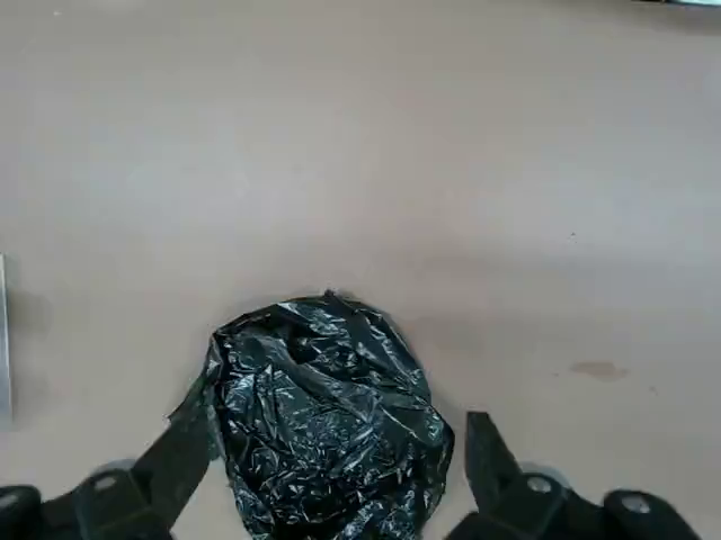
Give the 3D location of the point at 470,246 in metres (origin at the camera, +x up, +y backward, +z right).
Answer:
(0.039, -0.577, 0.142)

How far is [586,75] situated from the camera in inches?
21.82

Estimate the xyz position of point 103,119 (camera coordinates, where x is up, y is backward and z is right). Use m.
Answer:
(0.198, -0.549, -0.328)

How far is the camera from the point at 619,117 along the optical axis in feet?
1.841

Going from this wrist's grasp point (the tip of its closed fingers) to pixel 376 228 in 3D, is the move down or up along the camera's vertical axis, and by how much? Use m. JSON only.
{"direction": "up", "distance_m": 0.112}

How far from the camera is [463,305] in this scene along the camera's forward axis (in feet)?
1.925

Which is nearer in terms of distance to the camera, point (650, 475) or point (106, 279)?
point (106, 279)

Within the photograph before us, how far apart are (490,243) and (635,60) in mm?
296

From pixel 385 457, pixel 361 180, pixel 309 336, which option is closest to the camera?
pixel 309 336

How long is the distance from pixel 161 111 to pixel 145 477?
21.59 inches

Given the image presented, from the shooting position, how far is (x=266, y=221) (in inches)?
22.35

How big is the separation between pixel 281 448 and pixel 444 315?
0.288m

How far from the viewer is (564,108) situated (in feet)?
1.832

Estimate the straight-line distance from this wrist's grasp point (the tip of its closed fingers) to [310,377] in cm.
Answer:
34.9

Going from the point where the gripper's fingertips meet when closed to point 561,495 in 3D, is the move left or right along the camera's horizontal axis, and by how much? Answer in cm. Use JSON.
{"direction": "right", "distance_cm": 5.2}

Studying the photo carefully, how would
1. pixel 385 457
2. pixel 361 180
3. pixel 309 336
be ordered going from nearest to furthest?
1. pixel 309 336
2. pixel 361 180
3. pixel 385 457

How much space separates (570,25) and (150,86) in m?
0.535

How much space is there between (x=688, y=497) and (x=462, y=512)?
329mm

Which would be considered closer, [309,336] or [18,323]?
[309,336]

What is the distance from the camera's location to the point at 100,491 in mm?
94

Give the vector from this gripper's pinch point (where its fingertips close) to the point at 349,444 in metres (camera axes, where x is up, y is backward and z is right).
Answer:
(-0.181, -0.443, -0.009)

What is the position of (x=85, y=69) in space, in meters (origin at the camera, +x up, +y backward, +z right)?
(0.259, -0.541, -0.347)

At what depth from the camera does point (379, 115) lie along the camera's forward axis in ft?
1.820

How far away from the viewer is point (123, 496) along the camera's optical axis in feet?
0.302

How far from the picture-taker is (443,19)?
21.39 inches

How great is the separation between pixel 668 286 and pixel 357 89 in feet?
1.615

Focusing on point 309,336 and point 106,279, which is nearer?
point 309,336
